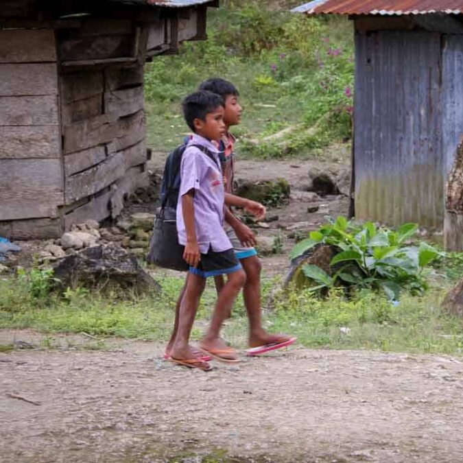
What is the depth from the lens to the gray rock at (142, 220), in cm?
2307.8
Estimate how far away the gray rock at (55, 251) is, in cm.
1970.3
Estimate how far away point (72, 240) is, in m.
20.156
